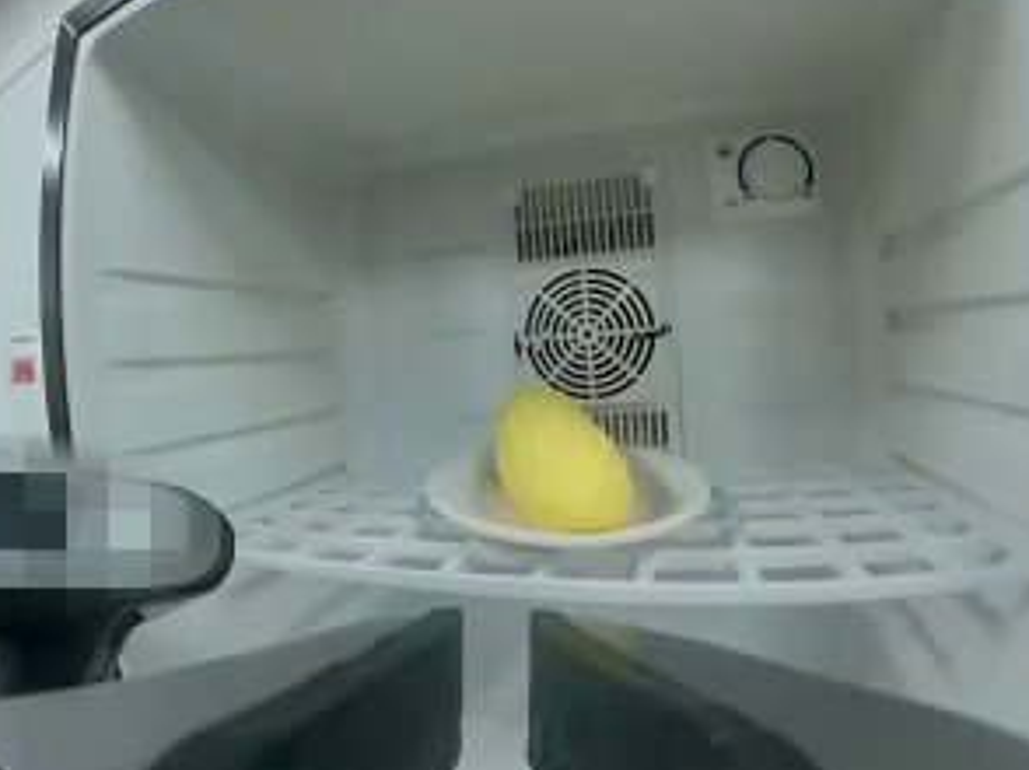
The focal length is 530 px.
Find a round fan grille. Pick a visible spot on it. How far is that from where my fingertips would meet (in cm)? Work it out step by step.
Where the fingertips would meet: at (466, 594), depth ≈ 10.7 cm
Round fan grille: at (589, 337), depth ≈ 31.8 cm
Forward = object depth - fingertip depth = 31.8 - 10.7 = 21.1 cm
Right of the fingertips ≈ 6.2 cm
Down from the fingertips ≈ -5.8 cm
Distance = sqrt(forward^2 + right^2 + down^2) = sqrt(21.1^2 + 6.2^2 + (-5.8)^2) = 22.7 cm
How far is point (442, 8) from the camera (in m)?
0.200
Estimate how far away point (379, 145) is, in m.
0.328
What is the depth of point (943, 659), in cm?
17.4
